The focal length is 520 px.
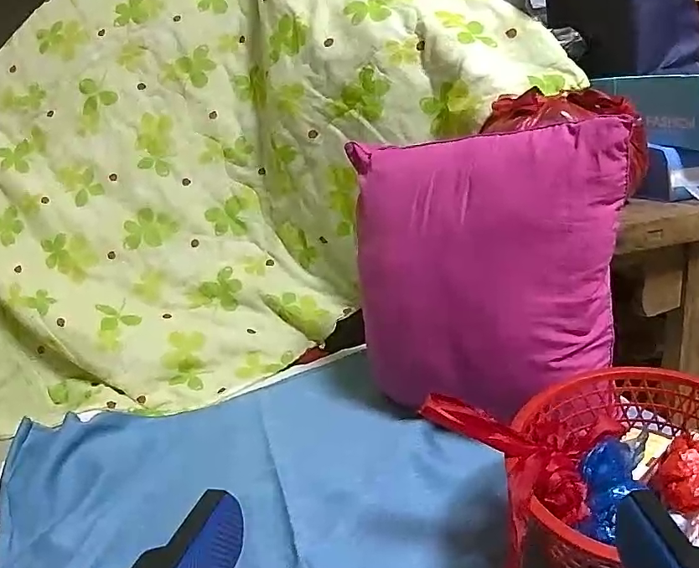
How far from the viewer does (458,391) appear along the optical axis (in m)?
0.59

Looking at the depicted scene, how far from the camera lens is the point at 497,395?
0.55 meters

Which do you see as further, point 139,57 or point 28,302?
point 139,57

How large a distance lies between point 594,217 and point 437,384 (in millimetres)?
280

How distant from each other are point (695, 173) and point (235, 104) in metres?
0.96

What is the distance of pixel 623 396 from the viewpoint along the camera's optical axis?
44.8 centimetres

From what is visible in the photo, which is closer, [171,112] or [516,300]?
[516,300]

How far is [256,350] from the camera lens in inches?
41.73

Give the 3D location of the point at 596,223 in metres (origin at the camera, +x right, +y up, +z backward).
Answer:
(0.237, 0.065, -0.460)

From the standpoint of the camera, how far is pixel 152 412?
0.92 metres

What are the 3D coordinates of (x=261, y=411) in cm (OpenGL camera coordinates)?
(-15.2, -21.0, -84.0)

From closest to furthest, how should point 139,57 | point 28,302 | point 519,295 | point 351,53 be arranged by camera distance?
point 519,295, point 351,53, point 28,302, point 139,57

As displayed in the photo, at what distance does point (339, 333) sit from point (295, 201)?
0.972ft

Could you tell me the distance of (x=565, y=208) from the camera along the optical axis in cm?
47.0

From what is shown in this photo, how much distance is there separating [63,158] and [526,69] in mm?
992

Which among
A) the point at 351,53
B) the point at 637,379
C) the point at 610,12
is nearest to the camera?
the point at 637,379

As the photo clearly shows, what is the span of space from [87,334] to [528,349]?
86.8 cm

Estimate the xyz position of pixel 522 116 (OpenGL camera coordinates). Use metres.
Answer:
(0.214, 0.221, -0.615)

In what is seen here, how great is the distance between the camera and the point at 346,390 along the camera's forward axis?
0.85 m

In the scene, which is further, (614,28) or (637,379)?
(614,28)

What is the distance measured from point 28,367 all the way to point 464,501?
1052mm

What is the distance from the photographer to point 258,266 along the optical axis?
1134 millimetres

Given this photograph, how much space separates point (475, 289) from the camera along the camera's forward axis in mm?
544
